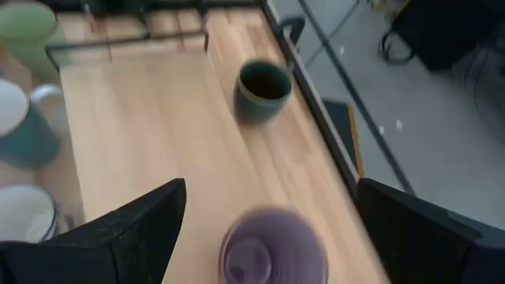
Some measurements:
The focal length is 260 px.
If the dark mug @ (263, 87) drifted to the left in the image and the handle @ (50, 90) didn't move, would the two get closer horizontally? Yes
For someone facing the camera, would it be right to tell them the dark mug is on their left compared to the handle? Yes
